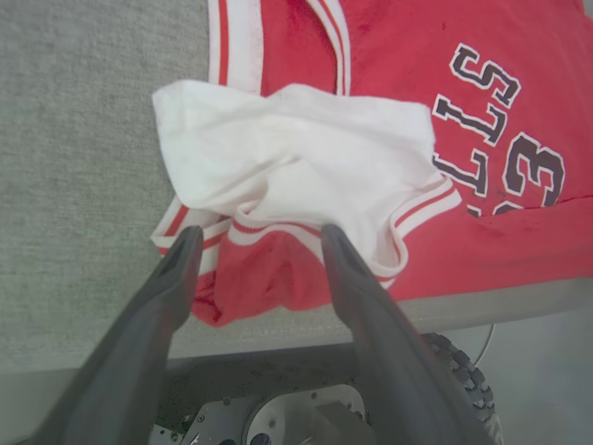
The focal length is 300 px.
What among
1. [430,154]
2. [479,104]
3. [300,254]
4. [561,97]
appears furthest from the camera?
[561,97]

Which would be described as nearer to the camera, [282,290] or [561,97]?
[282,290]

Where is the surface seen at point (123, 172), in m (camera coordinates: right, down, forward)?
(-0.068, -0.020, 0.114)

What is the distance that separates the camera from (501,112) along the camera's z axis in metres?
0.211

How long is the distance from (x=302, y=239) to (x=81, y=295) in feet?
0.308

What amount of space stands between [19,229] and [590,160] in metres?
0.405

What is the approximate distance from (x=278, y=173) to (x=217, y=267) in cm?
4.9

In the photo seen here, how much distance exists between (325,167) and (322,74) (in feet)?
0.146

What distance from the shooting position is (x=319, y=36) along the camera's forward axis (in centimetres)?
14.1

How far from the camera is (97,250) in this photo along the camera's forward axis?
4.52 inches

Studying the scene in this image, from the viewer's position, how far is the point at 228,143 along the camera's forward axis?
0.123 m

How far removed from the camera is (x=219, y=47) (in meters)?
0.121

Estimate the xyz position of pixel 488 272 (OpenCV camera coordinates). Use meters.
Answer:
(0.133, 0.034, 0.220)

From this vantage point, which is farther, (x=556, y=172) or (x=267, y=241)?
(x=556, y=172)

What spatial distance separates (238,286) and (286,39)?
113mm

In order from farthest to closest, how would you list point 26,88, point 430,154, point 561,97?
1. point 561,97
2. point 430,154
3. point 26,88

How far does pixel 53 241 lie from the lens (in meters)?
0.107

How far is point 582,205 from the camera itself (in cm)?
26.7

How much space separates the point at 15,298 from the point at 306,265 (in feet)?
0.384

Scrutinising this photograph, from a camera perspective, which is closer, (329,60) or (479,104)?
(329,60)

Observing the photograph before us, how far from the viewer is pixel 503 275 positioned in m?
0.232

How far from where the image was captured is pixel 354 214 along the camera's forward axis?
0.498ft

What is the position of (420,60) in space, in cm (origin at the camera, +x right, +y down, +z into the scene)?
(7.0, -9.2, 17.4)
